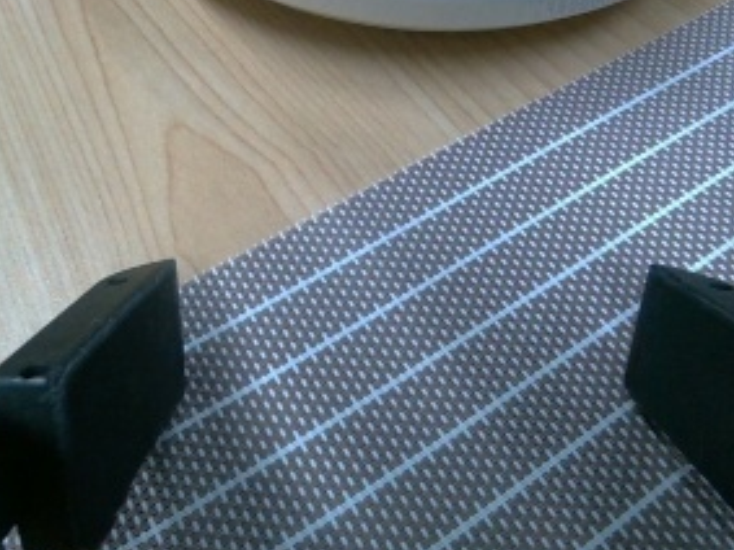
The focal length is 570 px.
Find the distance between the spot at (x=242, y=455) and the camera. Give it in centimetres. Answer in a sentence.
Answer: I'd estimate 9.4 centimetres.
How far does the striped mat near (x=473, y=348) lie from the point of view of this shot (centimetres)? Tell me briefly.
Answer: 10.4 centimetres from the camera.
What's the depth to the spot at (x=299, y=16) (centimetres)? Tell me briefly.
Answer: Roughly 14.5 centimetres from the viewpoint.
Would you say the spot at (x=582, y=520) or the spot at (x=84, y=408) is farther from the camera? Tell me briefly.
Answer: The spot at (x=582, y=520), I'd say.
